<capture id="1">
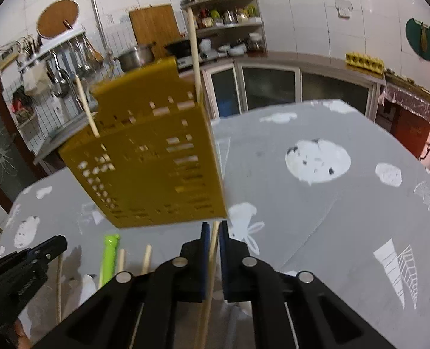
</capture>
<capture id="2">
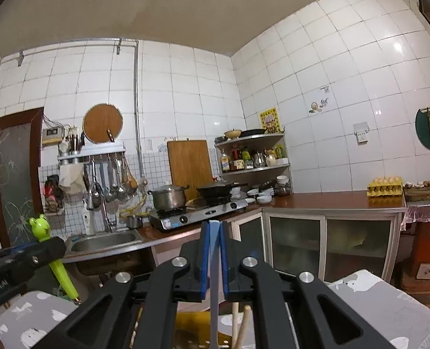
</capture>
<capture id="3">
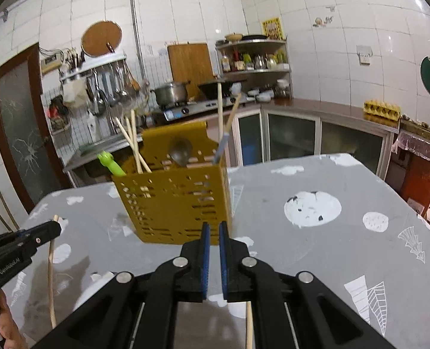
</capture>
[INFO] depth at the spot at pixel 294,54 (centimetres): 145
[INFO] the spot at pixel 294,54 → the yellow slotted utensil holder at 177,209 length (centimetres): 195
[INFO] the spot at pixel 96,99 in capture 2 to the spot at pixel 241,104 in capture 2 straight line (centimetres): 171
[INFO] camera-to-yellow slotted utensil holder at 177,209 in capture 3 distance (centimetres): 24
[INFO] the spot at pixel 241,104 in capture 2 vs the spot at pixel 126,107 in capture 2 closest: spot at pixel 126,107 in capture 2
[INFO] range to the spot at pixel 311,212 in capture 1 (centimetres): 18
